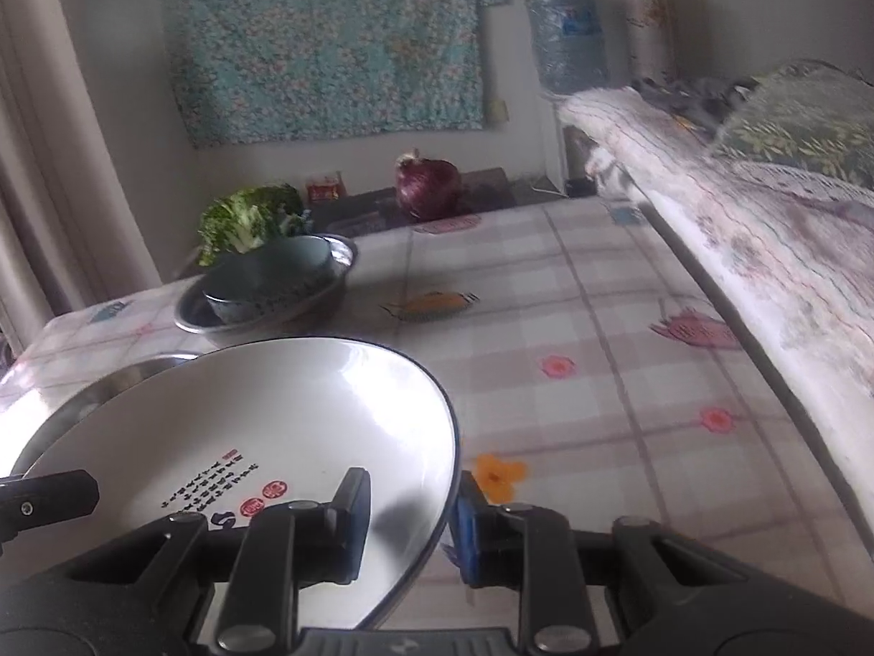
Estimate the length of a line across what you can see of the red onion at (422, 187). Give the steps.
True span ≈ 9.1 cm
Edges: (395, 178), (458, 200)
Apparent span = sqrt((458 - 395)^2 + (200 - 178)^2) = 67 px
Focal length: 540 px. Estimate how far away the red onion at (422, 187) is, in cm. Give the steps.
Distance from the camera = focal length * true span / apparent span = 540 * 9.1 / 67 = 73.3 cm
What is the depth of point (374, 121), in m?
1.978
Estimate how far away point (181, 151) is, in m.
1.976
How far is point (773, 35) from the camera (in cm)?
149.0
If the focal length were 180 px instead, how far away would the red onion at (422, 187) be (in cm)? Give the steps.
Distance from the camera = focal length * true span / apparent span = 180 * 9.1 / 67 = 24.4 cm
